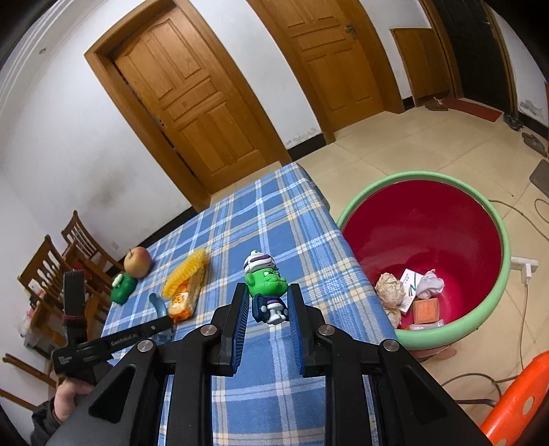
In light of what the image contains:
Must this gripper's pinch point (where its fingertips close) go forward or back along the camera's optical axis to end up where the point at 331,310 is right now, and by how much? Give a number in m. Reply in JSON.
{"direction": "forward", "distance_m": 0.048}

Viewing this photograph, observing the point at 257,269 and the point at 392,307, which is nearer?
the point at 257,269

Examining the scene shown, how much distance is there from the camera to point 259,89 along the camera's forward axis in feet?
4.422

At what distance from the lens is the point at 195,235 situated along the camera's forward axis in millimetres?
419

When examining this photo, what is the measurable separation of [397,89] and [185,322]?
7.646ft

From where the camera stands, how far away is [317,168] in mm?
1499

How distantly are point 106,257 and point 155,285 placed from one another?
1.797m

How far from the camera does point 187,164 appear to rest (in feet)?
6.224

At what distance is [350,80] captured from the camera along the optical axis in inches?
59.90

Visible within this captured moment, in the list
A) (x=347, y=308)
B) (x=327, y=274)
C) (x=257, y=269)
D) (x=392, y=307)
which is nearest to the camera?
(x=257, y=269)

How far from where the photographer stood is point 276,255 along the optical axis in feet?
0.871

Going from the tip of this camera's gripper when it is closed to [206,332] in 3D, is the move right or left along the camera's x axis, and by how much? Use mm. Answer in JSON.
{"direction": "left", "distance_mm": 26}

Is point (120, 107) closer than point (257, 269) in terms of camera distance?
No

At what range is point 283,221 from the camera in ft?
0.998

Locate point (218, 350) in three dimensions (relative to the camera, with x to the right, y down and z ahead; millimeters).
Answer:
(-19, 44, 70)

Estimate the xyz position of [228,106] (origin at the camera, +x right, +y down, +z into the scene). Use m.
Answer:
(-0.361, -1.112, 1.575)

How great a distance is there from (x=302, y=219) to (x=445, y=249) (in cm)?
27.5

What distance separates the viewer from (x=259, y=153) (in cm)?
188.3

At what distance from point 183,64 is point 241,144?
97.0cm

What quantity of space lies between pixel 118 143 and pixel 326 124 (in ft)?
5.920

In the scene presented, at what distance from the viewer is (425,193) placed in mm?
252

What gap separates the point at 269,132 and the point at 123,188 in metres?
1.417

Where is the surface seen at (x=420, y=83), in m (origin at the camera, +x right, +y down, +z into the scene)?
(1.541, -1.552, 1.330)

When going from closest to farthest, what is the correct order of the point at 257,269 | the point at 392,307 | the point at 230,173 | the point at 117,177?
the point at 257,269 → the point at 392,307 → the point at 117,177 → the point at 230,173

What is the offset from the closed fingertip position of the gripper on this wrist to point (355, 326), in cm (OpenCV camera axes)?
(7.1, 4.0, 2.7)

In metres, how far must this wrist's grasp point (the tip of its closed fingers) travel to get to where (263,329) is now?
0.090

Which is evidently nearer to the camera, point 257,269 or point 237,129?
point 257,269
